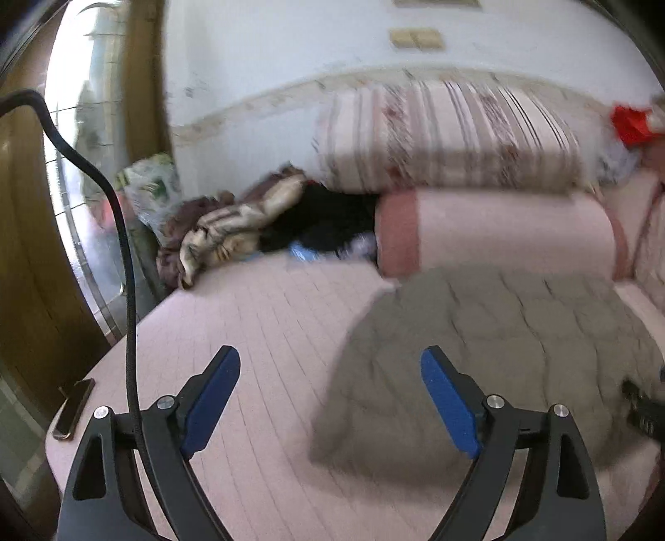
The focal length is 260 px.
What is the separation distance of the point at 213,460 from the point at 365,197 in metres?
0.682

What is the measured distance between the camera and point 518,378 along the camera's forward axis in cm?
17.9

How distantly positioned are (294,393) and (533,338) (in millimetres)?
312

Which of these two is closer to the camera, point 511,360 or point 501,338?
point 511,360

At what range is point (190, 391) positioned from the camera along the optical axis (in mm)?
75

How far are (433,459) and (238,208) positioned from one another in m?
0.702

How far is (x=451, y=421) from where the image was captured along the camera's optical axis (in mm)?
76

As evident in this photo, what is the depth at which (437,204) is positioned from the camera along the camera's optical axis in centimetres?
55.6

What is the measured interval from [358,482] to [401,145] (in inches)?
25.20

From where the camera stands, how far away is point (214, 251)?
0.673 meters

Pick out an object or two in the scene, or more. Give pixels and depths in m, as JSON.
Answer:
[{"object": "bed", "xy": [258, 333], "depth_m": 0.454}, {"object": "jacket", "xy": [491, 346], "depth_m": 0.220}]

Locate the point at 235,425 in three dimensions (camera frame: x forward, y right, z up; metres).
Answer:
(0.279, -0.124, -0.191)

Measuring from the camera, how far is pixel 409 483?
0.533 ft

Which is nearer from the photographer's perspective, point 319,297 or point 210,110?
point 319,297

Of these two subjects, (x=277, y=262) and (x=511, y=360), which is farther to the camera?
(x=277, y=262)

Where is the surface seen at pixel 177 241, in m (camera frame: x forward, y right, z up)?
(0.722, -0.500, 0.124)

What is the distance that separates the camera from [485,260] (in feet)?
1.674

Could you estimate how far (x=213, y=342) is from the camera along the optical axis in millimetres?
440
